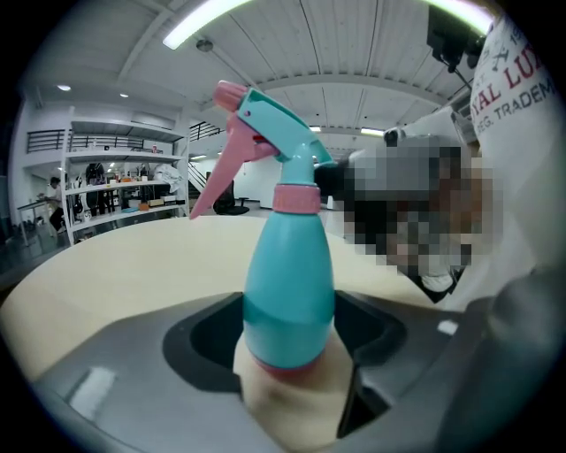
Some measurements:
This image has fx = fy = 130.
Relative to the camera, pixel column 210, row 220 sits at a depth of 0.57 m.
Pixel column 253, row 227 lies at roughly 0.52 m from the camera.
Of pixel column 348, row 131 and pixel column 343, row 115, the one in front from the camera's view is pixel column 343, row 115.
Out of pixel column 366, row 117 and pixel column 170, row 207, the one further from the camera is pixel column 366, row 117.
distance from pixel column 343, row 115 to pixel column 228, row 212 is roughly 3.42 m
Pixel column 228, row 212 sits 2.19 m from the camera.
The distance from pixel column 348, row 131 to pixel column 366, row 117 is 0.77 m.
